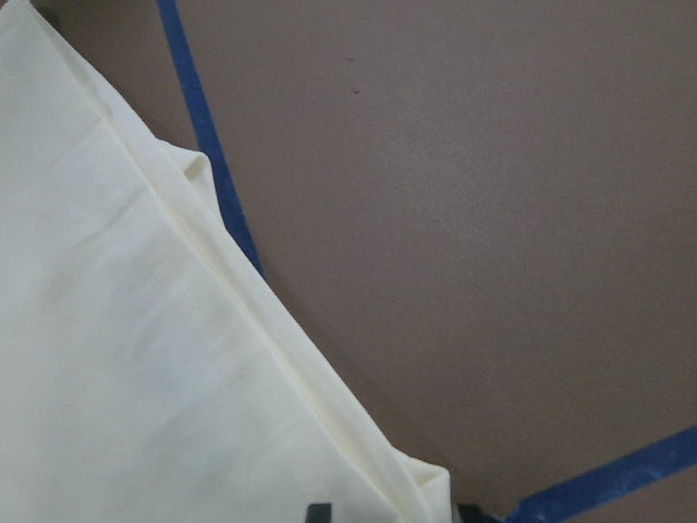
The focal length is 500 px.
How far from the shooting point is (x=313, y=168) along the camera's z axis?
8.88 inches

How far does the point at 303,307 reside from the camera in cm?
19.8

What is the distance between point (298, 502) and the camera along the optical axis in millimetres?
166

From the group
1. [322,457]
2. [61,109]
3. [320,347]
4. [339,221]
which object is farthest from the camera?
[61,109]

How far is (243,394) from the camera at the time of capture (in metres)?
0.18

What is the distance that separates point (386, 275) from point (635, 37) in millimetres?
162

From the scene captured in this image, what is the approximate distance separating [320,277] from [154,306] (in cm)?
6.9

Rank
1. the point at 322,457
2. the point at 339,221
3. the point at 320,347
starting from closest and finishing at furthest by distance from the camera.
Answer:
1. the point at 322,457
2. the point at 320,347
3. the point at 339,221

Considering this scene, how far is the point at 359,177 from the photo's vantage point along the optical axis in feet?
0.72

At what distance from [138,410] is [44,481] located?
0.04m

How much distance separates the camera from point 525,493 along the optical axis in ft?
0.53

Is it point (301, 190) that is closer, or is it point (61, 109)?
point (301, 190)

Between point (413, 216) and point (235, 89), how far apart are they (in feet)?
0.38

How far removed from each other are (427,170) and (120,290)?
0.458ft

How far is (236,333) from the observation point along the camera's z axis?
0.643 ft

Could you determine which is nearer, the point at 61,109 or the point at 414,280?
the point at 414,280

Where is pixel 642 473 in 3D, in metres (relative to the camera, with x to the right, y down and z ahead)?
(0.092, 0.067, 0.158)

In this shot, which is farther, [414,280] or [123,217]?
[123,217]

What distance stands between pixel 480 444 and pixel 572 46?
7.20 inches

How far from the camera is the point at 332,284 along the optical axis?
7.89 inches

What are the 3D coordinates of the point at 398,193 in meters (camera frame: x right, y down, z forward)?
(0.020, -0.028, 0.214)

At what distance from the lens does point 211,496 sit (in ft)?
0.56

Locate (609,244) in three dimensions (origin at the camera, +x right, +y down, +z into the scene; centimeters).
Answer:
(9.9, -0.6, 19.1)
